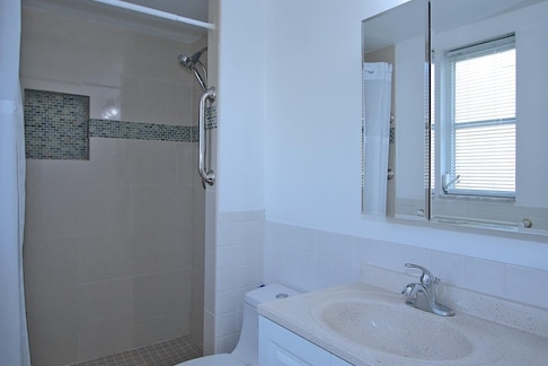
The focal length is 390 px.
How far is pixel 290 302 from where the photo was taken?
133cm

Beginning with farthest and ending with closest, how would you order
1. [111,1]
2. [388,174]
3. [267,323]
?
[111,1], [388,174], [267,323]

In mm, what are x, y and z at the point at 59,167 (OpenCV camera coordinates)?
(-1346, -98, 2478)

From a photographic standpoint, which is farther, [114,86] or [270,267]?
[114,86]

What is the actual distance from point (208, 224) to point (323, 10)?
1246 millimetres

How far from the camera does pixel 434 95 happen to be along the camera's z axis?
4.45 feet

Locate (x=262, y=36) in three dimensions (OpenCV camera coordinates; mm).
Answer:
(-67, -838, 2199)

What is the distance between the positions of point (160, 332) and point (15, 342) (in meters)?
1.23

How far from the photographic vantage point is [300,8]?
194cm

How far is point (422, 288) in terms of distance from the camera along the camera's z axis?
1.28 metres

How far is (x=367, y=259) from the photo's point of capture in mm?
1579

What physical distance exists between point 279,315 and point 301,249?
0.72m

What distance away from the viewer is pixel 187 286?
2.98 m

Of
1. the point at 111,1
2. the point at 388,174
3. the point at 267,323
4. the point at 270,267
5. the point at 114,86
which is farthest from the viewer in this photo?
the point at 114,86

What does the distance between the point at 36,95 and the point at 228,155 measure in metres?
1.33

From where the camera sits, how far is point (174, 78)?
2882mm

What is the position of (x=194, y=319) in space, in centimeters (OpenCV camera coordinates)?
(-59, 101, 294)

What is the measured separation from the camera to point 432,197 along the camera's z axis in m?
1.34

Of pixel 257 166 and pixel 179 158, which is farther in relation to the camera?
pixel 179 158

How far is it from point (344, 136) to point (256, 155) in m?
0.64

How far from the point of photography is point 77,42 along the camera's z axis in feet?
8.20

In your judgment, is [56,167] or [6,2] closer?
[6,2]

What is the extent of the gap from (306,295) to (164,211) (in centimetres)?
173
